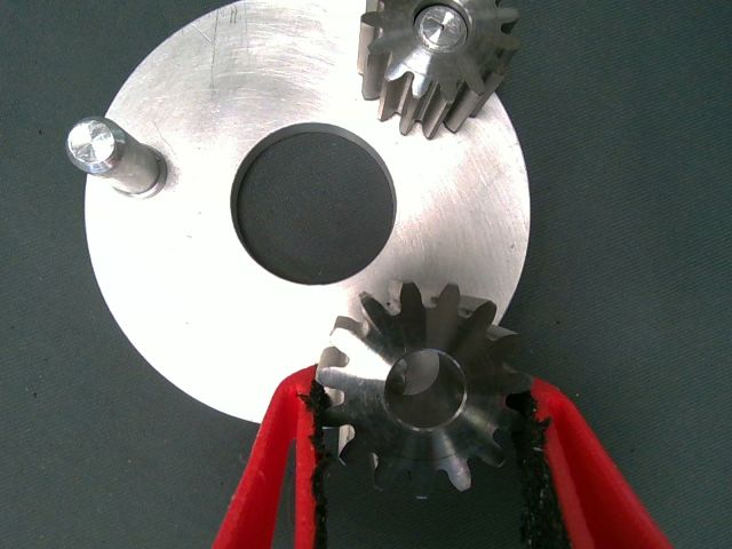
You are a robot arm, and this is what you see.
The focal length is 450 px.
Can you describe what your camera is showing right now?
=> Red gripper fingers with black pads hold a toothed metal gear over a round silver plate that has a central hole, a bare pin and another gear on it, all on a dark surface.
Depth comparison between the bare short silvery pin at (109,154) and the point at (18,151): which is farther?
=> the point at (18,151)
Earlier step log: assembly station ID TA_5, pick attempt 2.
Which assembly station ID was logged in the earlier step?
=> TA_5
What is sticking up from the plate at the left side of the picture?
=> A short metal pin
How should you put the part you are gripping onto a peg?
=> Line up its hole, then lower gently
